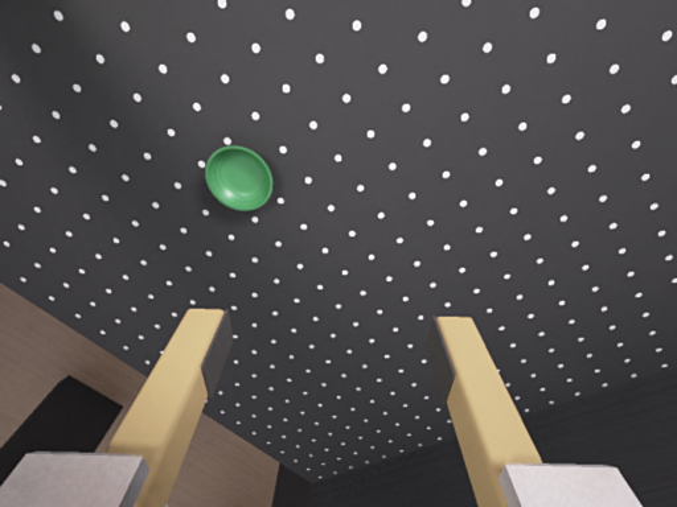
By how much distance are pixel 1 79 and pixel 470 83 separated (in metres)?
0.52

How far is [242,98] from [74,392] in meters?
1.96

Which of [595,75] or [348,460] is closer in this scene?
[595,75]

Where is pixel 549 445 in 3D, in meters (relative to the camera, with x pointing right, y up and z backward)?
(0.382, -0.348, -0.600)

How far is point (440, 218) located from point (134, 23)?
40.4cm

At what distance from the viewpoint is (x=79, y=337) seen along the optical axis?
151.6 cm

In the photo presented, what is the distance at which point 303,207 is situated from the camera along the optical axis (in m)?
0.44

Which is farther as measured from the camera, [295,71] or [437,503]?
[437,503]

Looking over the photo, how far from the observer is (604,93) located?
0.35 m

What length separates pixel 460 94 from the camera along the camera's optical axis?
35.8 centimetres

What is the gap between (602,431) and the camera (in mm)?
569

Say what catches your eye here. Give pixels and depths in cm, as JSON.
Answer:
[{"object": "bowl", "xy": [238, 178], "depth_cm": 41.6}]

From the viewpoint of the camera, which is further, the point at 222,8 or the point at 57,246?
the point at 57,246

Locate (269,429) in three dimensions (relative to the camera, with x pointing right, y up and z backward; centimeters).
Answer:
(-15.2, -38.7, -72.6)

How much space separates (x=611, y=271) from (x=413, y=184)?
1.048ft

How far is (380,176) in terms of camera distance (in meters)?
0.41

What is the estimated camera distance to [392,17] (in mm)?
325

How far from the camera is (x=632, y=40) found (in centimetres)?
32.6
